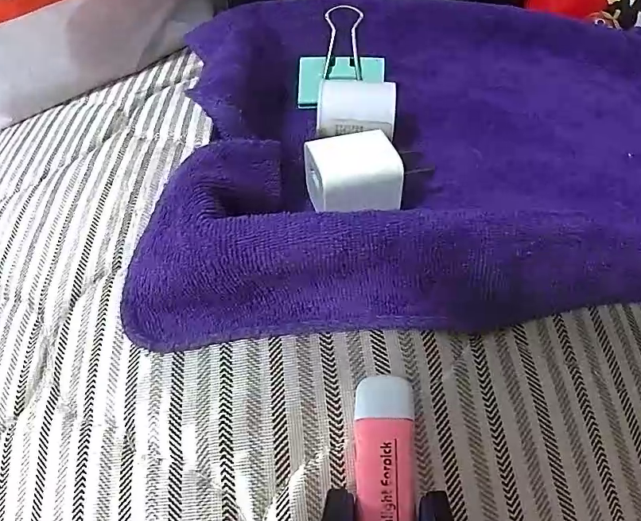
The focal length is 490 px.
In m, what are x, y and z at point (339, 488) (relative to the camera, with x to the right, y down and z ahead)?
(0.004, 0.060, 0.119)

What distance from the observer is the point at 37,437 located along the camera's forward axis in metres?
0.133

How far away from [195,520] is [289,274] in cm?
7.2

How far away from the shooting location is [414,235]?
131mm

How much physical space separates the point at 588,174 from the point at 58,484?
0.243 metres

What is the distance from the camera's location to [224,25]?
24.9cm

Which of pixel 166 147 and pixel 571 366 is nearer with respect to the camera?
pixel 571 366

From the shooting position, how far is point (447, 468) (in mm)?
121

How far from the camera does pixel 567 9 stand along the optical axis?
0.289 m

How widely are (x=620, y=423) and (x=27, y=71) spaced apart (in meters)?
0.345

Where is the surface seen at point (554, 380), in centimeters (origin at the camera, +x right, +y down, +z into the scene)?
(7.3, 3.5, 13.7)

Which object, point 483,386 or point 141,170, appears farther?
point 141,170

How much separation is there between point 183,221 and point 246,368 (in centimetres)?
4.8

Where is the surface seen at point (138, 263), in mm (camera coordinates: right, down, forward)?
(-59, -1, 151)

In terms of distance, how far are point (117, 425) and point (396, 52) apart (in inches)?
9.63

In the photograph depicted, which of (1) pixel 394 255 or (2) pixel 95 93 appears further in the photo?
(2) pixel 95 93

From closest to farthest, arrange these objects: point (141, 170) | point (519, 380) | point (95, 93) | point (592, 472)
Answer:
point (592, 472) → point (519, 380) → point (141, 170) → point (95, 93)

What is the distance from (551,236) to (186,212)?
105 mm

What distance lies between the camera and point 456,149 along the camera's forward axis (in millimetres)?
208

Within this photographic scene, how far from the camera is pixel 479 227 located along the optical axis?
13.1 cm

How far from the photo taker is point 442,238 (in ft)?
0.431

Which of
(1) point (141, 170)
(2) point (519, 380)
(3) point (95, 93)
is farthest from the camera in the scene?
(3) point (95, 93)

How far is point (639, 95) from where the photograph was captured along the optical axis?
26.8 centimetres
